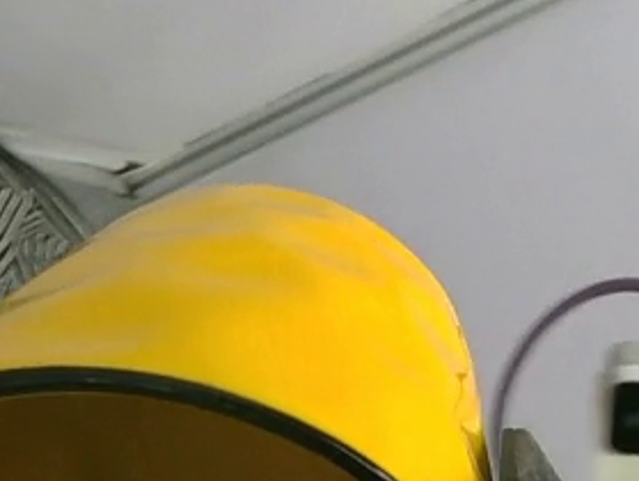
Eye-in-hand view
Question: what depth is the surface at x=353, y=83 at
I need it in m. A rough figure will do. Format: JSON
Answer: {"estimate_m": 0.95}

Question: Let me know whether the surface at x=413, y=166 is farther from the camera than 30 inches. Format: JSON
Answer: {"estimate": true}

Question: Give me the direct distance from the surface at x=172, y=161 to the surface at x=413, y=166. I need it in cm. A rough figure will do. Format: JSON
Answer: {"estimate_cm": 26}

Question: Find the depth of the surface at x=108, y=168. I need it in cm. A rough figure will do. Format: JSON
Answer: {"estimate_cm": 99}

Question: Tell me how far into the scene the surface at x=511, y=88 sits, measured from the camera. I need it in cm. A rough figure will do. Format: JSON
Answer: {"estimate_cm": 91}

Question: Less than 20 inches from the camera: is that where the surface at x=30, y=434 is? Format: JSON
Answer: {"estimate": true}

